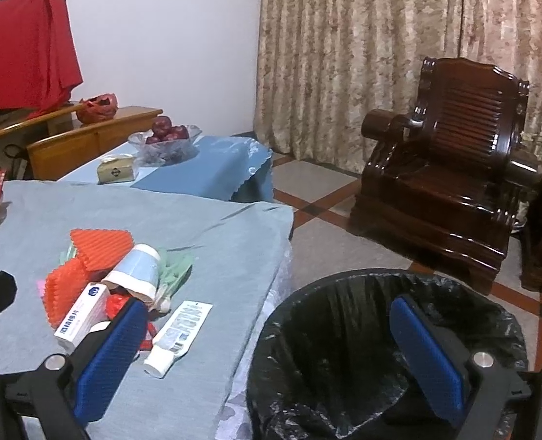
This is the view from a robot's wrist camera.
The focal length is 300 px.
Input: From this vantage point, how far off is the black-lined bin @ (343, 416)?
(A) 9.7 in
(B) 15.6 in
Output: (B) 15.6 in
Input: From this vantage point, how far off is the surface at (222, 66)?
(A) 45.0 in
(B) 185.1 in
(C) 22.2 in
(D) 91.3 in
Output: (D) 91.3 in
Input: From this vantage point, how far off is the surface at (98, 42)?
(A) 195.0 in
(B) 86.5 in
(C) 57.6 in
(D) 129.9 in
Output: (C) 57.6 in
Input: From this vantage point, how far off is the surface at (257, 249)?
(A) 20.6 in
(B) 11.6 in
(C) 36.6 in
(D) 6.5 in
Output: (A) 20.6 in
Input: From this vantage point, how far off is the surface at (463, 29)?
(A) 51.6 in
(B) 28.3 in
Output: (A) 51.6 in
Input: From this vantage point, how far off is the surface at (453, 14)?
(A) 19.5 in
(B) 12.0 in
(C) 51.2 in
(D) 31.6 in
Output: (C) 51.2 in
